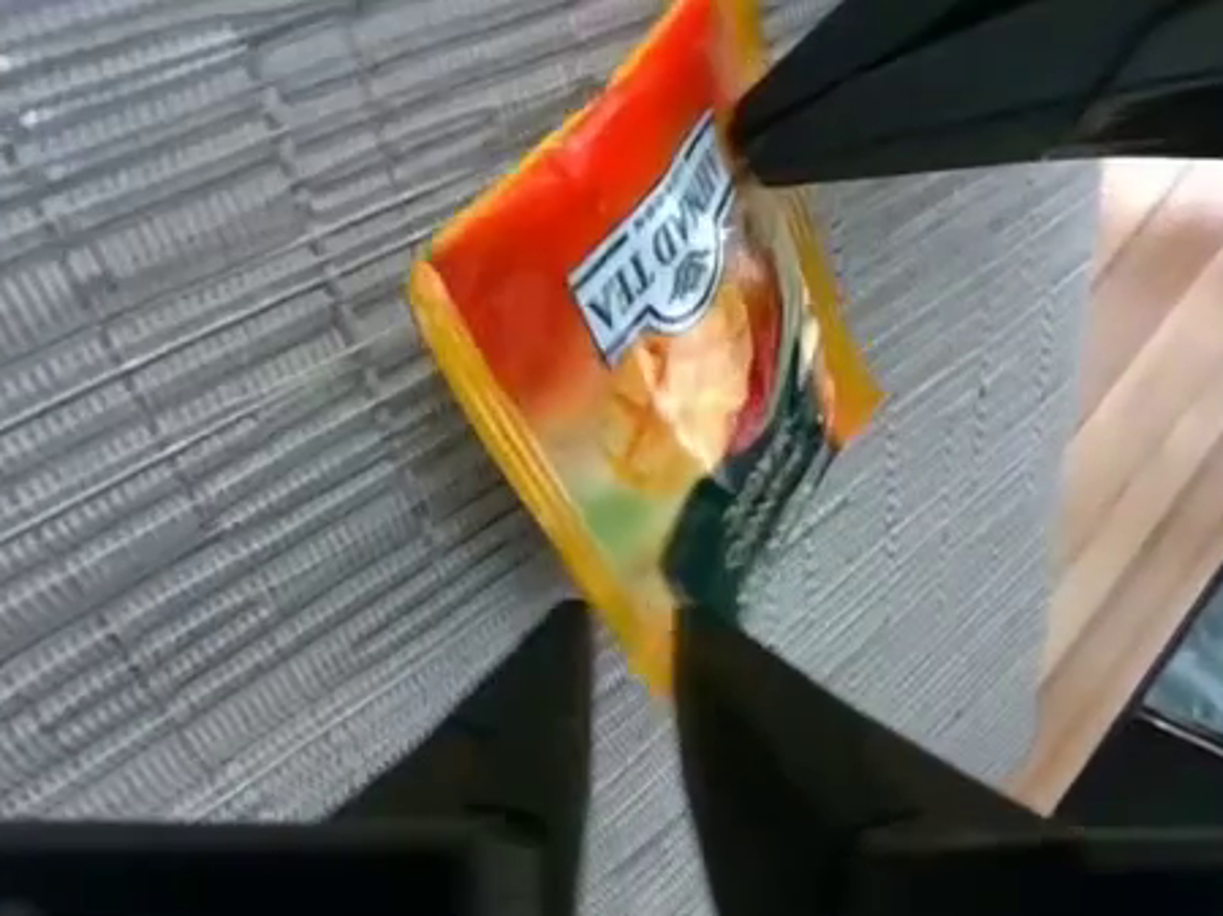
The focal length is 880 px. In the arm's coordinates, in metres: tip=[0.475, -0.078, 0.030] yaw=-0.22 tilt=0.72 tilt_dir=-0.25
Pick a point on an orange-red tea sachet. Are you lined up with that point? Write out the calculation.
Orange-red tea sachet: pixel (642, 354)
Where the gripper would land if it went straight down: (617, 633)
Error right in the picture: about 0.007 m
Error up in the picture: about 0.034 m
Picture right, in the arm's axes = (cos(yaw), sin(yaw)) = (cos(-0.22), sin(-0.22)) = (0.976, -0.218)
Picture up, in the arm's axes = (-sin(yaw), cos(yaw)) = (0.218, 0.976)
Move = error right * picture right + error up * picture up = 0.007 * (0.976, -0.218) + 0.034 * (0.218, 0.976) = (0.014, 0.032) m
Goal = tip + move = (0.475, -0.078) + (0.014, 0.032) = (0.489, -0.046) m
Length of the move = sqrt(0.014^2 + 0.032^2) = 0.035 m
Lined up (within 0.02 m)? 0.035 >= 0.02, so no
